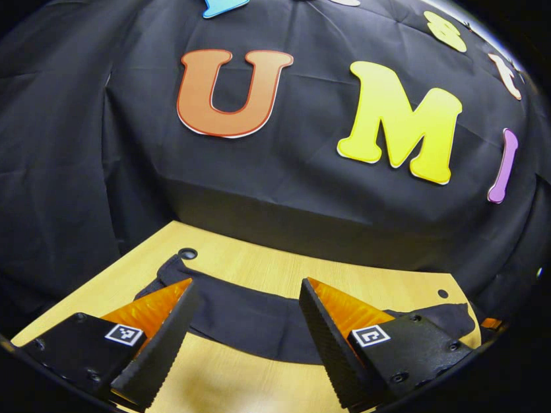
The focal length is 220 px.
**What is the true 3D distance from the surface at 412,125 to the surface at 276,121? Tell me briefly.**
I get 367 mm.

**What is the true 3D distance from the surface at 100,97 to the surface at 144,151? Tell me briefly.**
I get 310 mm.

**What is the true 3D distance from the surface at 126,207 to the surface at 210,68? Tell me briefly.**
I get 612 mm.

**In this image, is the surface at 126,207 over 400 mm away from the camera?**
yep

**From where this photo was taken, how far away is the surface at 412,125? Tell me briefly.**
I'd estimate 435 mm.

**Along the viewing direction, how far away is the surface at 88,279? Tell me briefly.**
I'd say 541 mm.

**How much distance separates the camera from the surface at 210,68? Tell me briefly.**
444 mm, roughly.

